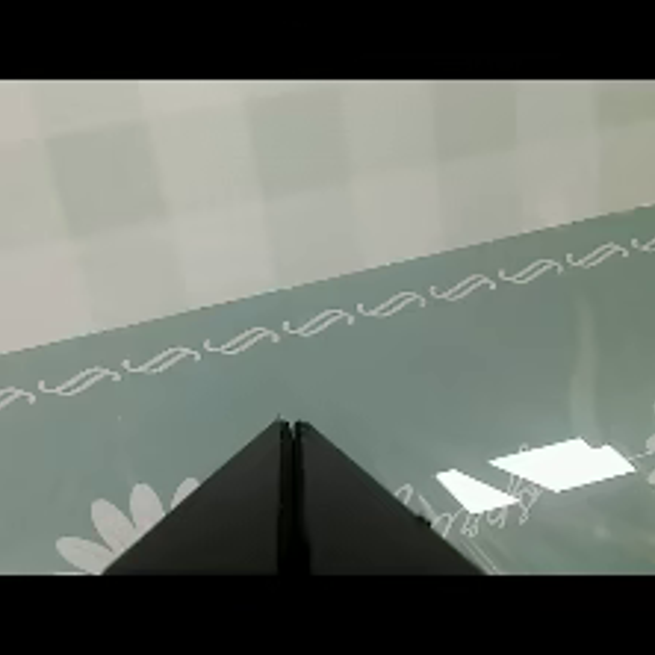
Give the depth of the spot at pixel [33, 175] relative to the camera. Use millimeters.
Looks like 270 millimeters.

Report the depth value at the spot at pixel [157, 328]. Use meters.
It's roughly 0.297 meters from the lens.

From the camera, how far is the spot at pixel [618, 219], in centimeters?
Approximately 34.4 centimeters.

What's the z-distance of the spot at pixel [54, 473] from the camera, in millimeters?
The camera is 299 millimeters from the spot at pixel [54, 473].

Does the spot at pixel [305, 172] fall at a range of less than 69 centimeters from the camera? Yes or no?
Yes

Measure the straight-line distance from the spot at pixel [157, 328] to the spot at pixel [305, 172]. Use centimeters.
Roughly 9.0 centimeters.

